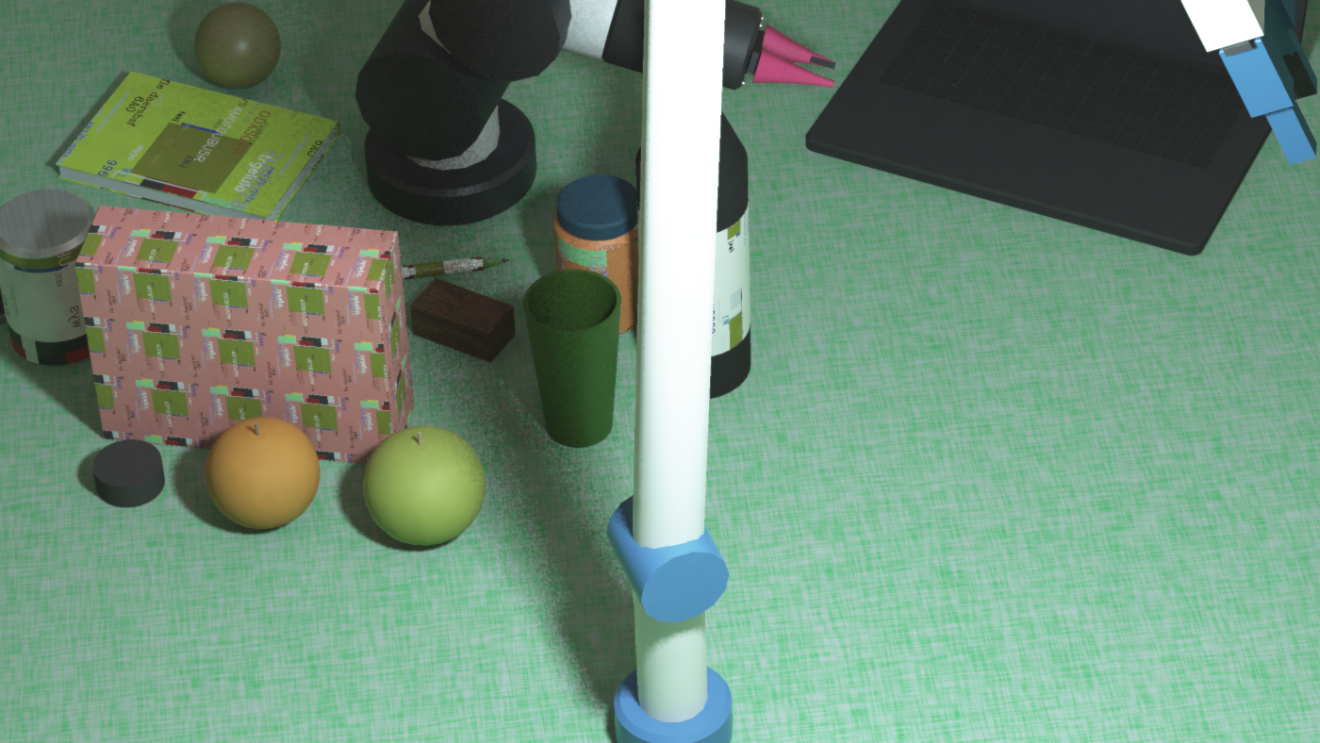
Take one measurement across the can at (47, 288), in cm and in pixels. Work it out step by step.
True size ≈ 12.7 cm
Endpoints: (47, 189), (47, 366)
Size in the image = 366 - 189 = 177 px
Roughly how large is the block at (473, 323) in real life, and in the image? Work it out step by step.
True size ≈ 7.4 cm
Endpoints: (413, 302), (512, 337)
Size in the image = √((512 - 413)² + (337 - 302)²) = 105 px
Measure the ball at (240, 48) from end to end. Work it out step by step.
True size ≈ 6.6 cm
Endpoints: (206, 14), (268, 76)
Size in the image = √((268 - 206)² + (76 - 14)²) = 88 px
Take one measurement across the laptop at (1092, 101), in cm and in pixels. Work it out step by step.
True size ≈ 31.5 cm
Endpoints: (872, 41), (1260, 148)
Size in the image = √((1260 - 872)² + (148 - 41)²) = 402 px
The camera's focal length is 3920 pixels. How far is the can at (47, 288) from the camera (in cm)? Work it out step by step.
Depth = focal length × true size / size in the image = 3920 × 12.7 / 177 = 281.3 cm
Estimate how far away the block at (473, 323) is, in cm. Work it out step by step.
Depth = focal length × true size / size in the image = 3920 × 7.4 / 105 = 276.3 cm
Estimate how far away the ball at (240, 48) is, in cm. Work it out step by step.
Depth = focal length × true size / size in the image = 3920 × 6.6 / 88 = 294.0 cm
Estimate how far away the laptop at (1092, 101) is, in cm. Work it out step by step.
Depth = focal length × true size / size in the image = 3920 × 31.5 / 402 = 307.2 cm
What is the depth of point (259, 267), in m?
2.613
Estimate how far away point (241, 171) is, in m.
2.926
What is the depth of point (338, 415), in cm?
267.7
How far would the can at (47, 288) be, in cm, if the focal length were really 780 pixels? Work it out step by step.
Depth = focal length × true size / size in the image = 780 × 12.7 / 177 = 56.0 cm
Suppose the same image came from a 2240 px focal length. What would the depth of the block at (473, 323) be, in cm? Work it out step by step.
Depth = focal length × true size / size in the image = 2240 × 7.4 / 105 = 157.9 cm
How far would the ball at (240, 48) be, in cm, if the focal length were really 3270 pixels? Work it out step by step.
Depth = focal length × true size / size in the image = 3270 × 6.6 / 88 = 245.2 cm
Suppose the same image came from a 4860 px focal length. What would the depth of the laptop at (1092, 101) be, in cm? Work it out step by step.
Depth = focal length × true size / size in the image = 4860 × 31.5 / 402 = 380.8 cm
